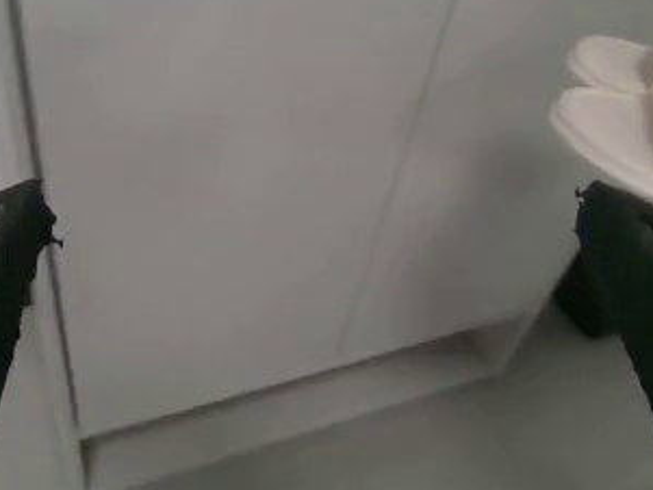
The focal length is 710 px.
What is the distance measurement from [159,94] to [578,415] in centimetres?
74.7

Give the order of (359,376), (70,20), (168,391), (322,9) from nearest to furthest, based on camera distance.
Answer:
(70,20)
(322,9)
(168,391)
(359,376)

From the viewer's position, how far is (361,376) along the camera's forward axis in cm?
88.3

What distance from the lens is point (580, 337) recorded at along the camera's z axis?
101.1cm

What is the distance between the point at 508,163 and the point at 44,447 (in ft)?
1.833

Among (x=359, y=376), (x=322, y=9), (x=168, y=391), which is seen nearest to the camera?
(x=322, y=9)

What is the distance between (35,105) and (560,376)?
31.70 inches

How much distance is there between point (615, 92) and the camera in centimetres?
32.9

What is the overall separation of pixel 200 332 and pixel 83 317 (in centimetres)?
11.8

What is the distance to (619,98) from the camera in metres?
0.326

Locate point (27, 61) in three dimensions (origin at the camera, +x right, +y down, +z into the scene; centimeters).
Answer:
(-14.9, -9.1, 33.4)

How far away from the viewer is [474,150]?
593 millimetres

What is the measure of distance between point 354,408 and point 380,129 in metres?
0.448

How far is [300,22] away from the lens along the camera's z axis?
1.342 feet

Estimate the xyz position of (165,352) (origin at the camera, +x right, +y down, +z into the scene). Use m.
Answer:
(-0.138, 0.090, 0.586)

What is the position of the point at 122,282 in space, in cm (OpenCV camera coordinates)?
(-14.7, 2.7, 49.2)

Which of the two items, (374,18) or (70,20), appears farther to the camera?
(374,18)

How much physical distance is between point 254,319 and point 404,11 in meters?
0.297

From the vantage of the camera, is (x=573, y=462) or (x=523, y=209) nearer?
(x=523, y=209)

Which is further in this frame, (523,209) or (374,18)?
(523,209)

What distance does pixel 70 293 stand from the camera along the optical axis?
471 millimetres

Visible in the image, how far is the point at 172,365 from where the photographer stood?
60.6 cm

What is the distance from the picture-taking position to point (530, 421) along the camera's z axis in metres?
0.915
